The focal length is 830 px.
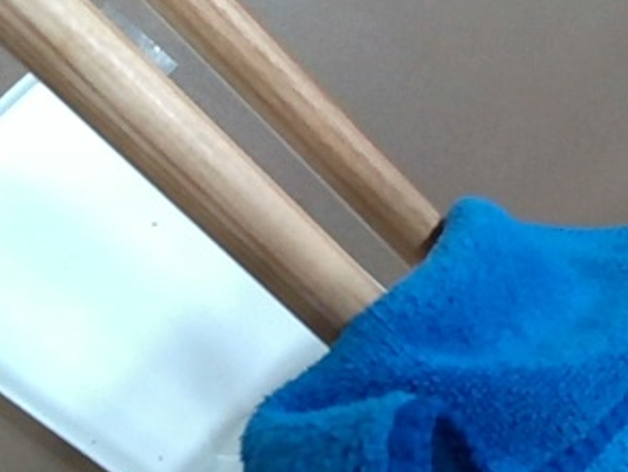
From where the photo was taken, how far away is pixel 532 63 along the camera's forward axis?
368 mm

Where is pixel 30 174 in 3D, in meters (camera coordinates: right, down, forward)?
(-0.084, -0.018, 0.260)

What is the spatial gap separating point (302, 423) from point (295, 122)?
75mm

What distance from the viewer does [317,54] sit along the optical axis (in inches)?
12.54

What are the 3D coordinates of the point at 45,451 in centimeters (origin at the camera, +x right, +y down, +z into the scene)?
(-7.7, 6.3, 24.4)

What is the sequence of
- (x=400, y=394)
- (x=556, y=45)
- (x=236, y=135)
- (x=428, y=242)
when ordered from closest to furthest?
(x=400, y=394), (x=428, y=242), (x=236, y=135), (x=556, y=45)

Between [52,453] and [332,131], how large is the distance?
0.432ft

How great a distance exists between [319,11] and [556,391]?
0.217 m

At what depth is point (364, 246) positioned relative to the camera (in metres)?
0.307

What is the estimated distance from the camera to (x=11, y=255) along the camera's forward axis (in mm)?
252

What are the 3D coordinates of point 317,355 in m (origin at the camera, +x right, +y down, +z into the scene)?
(0.001, 0.042, 0.287)

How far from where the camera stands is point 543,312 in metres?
0.163

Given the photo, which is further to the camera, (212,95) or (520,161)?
(520,161)

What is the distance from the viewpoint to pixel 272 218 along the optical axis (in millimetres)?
144

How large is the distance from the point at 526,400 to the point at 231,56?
95 millimetres

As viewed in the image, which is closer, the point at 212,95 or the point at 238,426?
the point at 238,426

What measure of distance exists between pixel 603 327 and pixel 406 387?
0.047m

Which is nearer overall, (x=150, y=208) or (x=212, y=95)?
(x=150, y=208)

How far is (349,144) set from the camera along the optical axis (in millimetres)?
187

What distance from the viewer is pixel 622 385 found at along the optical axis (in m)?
0.147

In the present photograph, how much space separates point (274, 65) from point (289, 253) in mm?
55

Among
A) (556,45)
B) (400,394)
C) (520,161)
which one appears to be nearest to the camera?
(400,394)

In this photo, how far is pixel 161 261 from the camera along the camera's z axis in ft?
0.889
